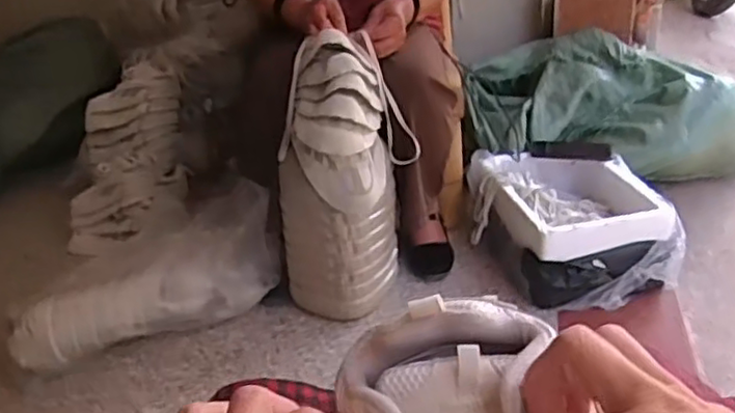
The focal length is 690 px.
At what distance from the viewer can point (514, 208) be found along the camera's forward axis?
4.248 ft

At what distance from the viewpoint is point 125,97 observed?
161.1cm

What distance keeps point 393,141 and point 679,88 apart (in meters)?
0.730

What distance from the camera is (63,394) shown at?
117.3 cm

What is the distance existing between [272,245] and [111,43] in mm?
1023

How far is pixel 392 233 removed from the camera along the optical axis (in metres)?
1.288

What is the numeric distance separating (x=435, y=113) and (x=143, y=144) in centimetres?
75.6

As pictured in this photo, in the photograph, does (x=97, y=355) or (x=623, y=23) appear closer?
(x=97, y=355)

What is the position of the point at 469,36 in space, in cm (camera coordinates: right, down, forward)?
(30.5, -50.6, 206.7)

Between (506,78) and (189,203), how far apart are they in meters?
0.856

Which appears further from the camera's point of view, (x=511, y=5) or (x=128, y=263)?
(x=511, y=5)

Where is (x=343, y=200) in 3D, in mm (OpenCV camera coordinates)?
(-40, -9, 1129)

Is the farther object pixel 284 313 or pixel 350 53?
pixel 284 313

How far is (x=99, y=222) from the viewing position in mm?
1521

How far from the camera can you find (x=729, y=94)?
4.889 ft

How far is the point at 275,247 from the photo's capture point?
1.313 metres

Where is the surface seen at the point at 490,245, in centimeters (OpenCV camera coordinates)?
(25.3, 8.0, 142.4)

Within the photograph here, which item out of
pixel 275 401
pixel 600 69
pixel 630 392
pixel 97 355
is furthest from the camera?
pixel 600 69

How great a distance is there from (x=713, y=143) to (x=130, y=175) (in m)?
1.273

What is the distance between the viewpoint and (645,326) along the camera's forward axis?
3.953ft

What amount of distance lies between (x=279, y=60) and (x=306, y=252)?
0.440 meters

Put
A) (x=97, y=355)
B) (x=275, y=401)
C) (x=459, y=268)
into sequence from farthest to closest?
(x=459, y=268)
(x=97, y=355)
(x=275, y=401)

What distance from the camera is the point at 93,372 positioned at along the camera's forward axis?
1.195 metres
